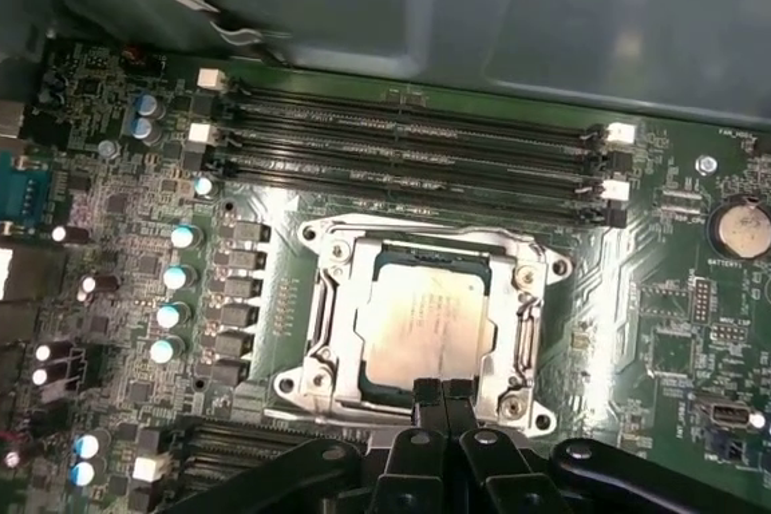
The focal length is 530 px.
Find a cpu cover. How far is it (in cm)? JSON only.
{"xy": [530, 327], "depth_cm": 19.1}
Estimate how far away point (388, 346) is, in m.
0.188
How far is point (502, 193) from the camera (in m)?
0.200
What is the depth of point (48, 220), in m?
0.200
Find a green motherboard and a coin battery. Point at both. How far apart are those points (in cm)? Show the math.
Green motherboard: at (651, 312), depth ~ 19.7 cm
Coin battery: at (742, 228), depth ~ 19.5 cm
Difference in the image plane ~ 4.6 cm
Depth difference = 19.7 - 19.5 = 0.2 cm
Distance = sqrt(difference in the image plane**2 + depth difference**2) = sqrt(4.6**2 + 0.2**2) = 4.6 cm
